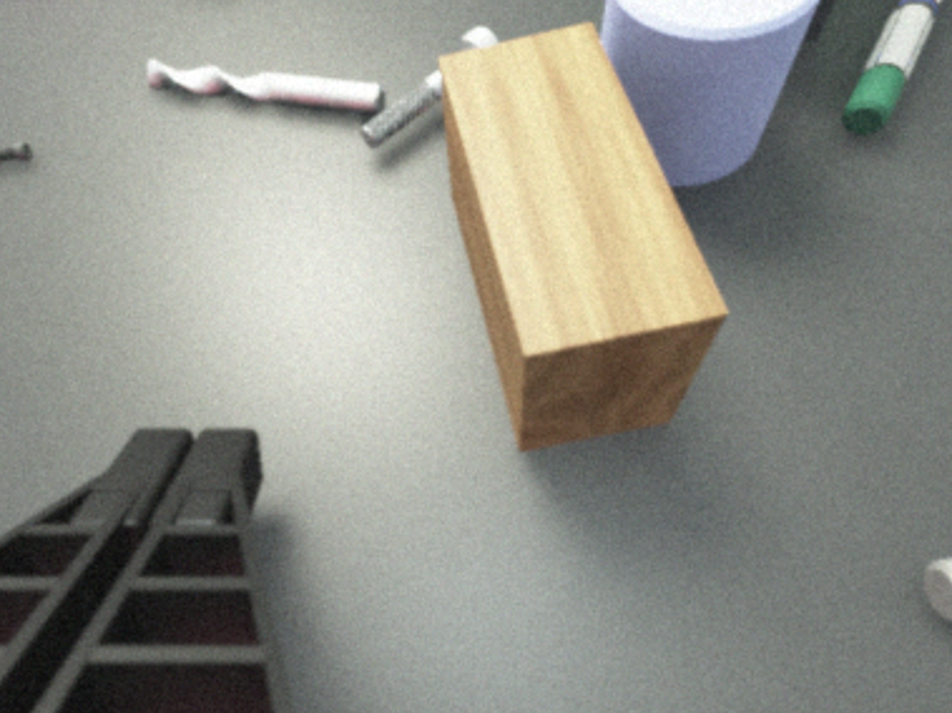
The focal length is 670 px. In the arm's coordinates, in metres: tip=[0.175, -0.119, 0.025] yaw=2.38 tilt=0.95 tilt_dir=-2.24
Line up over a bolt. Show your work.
Bolt: at (418, 99)
Spot straight below the gripper: (222, 477)
Gap right in the picture ≈ 0.041 m
Gap up in the picture ≈ 0.093 m
Picture right, in the arm's axes = (cos(yaw), sin(yaw)) = (cos(2.38), sin(2.38)) = (-0.724, 0.690)
Picture up, in the arm's axes = (-sin(yaw), cos(yaw)) = (-0.690, -0.724)
Move = gap right · picture right + gap up · picture up = 0.041 · (-0.724, 0.690) + 0.093 · (-0.690, -0.724) = (-0.094, -0.039) m
Target = tip + move = (0.175, -0.119) + (-0.094, -0.039) = (0.081, -0.158) m
Distance to move = √((-0.094)² + (-0.039)²) = 0.102 m
Lined up before the move (within 0.02 m)? 0.102 ≥ 0.02, so no
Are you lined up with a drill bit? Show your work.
Drill bit: at (277, 89)
Spot straight below the gripper: (222, 477)
Gap right in the picture ≈ 0.005 m
Gap up in the picture ≈ 0.104 m
Picture right, in the arm's axes = (cos(yaw), sin(yaw)) = (cos(2.38), sin(2.38)) = (-0.724, 0.690)
Picture up, in the arm's axes = (-sin(yaw), cos(yaw)) = (-0.690, -0.724)
Move = gap right · picture right + gap up · picture up = 0.005 · (-0.724, 0.690) + 0.104 · (-0.690, -0.724) = (-0.075, -0.072) m
Target = tip + move = (0.175, -0.119) + (-0.075, -0.072) = (0.100, -0.191) m
Distance to move = √((-0.075)² + (-0.072)²) = 0.104 m
Lined up (within 0.02 m)? 0.104 ≥ 0.02, so no
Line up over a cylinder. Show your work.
Cylinder: at (709, 33)
Spot straight below the gripper: (222, 477)
Gap right in the picture ≈ 0.095 m
Gap up in the picture ≈ 0.064 m
Picture right, in the arm's axes = (cos(yaw), sin(yaw)) = (cos(2.38), sin(2.38)) = (-0.724, 0.690)
Picture up, in the arm's axes = (-sin(yaw), cos(yaw)) = (-0.690, -0.724)
Move = gap right · picture right + gap up · picture up = 0.095 · (-0.724, 0.690) + 0.064 · (-0.690, -0.724) = (-0.113, 0.019) m
Target = tip + move = (0.175, -0.119) + (-0.113, 0.019) = (0.062, -0.100) m
Distance to move = √((-0.113)² + 0.019²) = 0.115 m
Lined up before the move (within 0.02 m)? 0.115 ≥ 0.02, so no
